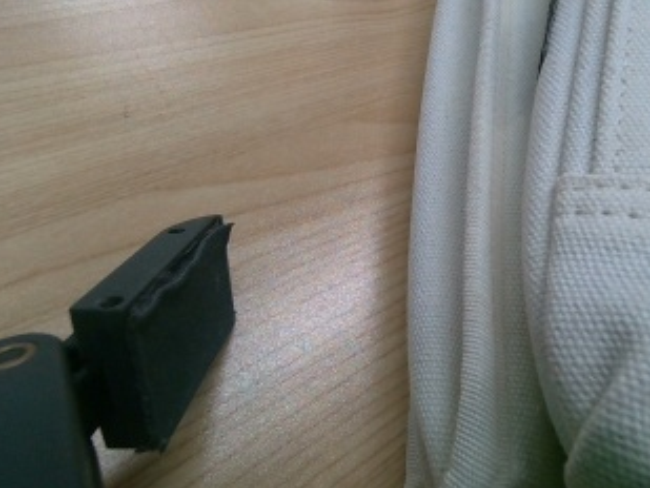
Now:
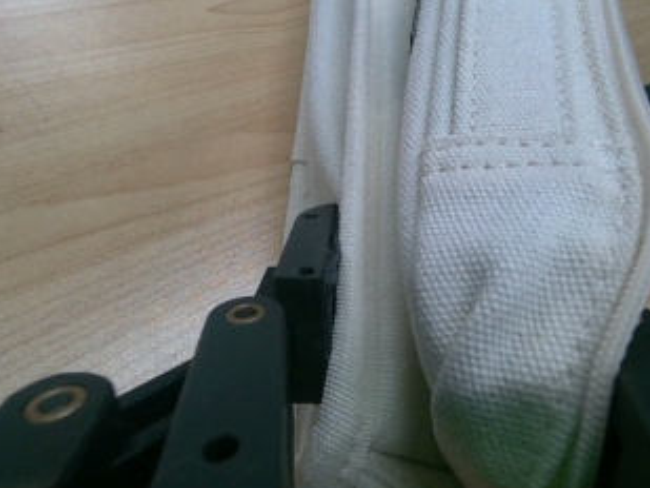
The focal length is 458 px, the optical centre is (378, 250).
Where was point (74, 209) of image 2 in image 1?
[194, 196]
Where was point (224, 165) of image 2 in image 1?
[341, 155]
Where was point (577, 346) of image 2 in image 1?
moved
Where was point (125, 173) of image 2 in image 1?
[243, 161]
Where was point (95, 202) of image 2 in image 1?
[214, 191]
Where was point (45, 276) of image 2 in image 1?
hidden
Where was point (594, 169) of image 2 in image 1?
moved
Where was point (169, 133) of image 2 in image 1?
[286, 121]
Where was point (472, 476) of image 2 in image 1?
out of view
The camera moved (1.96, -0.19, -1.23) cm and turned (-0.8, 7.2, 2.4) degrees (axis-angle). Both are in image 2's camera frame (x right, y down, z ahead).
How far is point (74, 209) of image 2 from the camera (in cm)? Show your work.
Match in image 1: (194, 196)
Lens distortion: small
Corrected for the turn = (194, 196) rotated by (0.8, -7.2, -2.4) degrees = (120, 195)
Disparity in x = 120 − 74 = 46 px
Pixels from centre = 120 − 378 = -258 px
Depth = (focal length × move right − pixels from centre × move ahead) / disparity = (458 × 1.96 − (-258) × (-1.23)) / 46 = (897.68 − 317.34) / 46 = 580.34 / 46 = 12.6 cm
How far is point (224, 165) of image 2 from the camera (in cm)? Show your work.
Match in image 1: (341, 155)
Lens distortion: small
Corrected for the turn = (341, 155) rotated by (0.8, -7.2, -2.4) degrees = (278, 149)
Disparity in x = 278 − 224 = 54 px
Pixels from centre = 278 − 378 = -100 px
Depth = (focal length × move right − pixels from centre × move ahead) / disparity = (458 × 1.96 − (-100) × (-1.23)) / 54 = (897.68 − 123) / 54 = 774.68 / 54 = 14.3 cm
